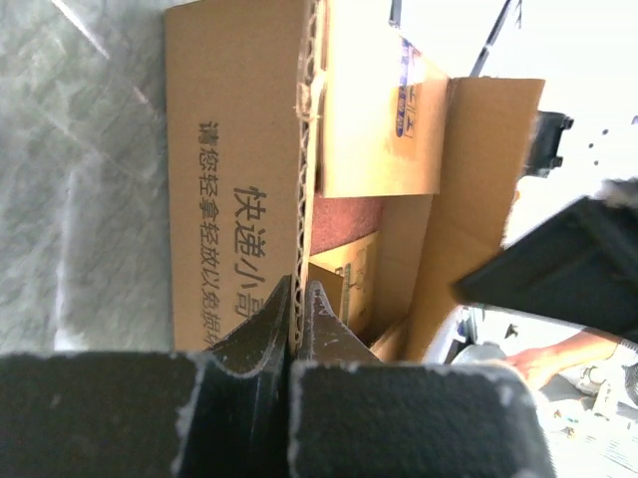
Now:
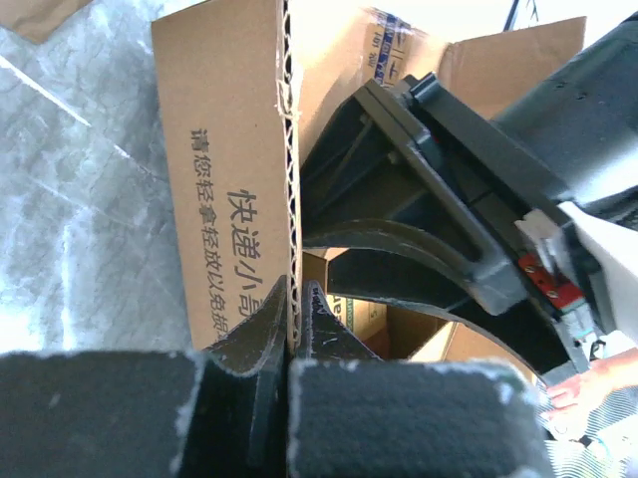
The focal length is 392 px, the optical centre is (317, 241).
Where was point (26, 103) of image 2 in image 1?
[44, 20]
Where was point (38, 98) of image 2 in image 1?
[58, 16]
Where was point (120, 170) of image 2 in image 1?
[136, 116]
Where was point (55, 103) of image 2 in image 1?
[76, 26]
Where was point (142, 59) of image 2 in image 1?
out of view
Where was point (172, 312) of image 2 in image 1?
[168, 274]
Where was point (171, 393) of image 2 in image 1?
on the gripper
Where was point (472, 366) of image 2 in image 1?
on the gripper
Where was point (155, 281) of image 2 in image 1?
[155, 241]
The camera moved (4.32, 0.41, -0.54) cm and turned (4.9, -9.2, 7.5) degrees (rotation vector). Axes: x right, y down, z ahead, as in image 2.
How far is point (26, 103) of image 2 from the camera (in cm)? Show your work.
In image 1: (44, 20)
Lens distortion: small
With the camera's turn undone = (44, 20) rotated by (-4.9, 9.2, -7.5) degrees = (116, 108)
Parallax in x = 116 - 26 = 90 px
Pixels from centre = 116 - 317 = -201 px
Depth = (focal length · move right - pixels from centre · move ahead) / parallax = (392 · 4.32 - (-201) · (-0.54)) / 90 = (1693.44 - 108.54) / 90 = 1584.9 / 90 = 17.6 cm
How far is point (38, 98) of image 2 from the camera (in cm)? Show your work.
In image 1: (58, 16)
Lens distortion: small
With the camera's turn undone = (58, 16) rotated by (-4.9, 9.2, -7.5) degrees = (127, 103)
Parallax in x = 127 - 38 = 89 px
Pixels from centre = 127 - 317 = -190 px
Depth = (focal length · move right - pixels from centre · move ahead) / parallax = (392 · 4.32 - (-190) · (-0.54)) / 89 = (1693.44 - 102.6) / 89 = 1590.84 / 89 = 17.9 cm
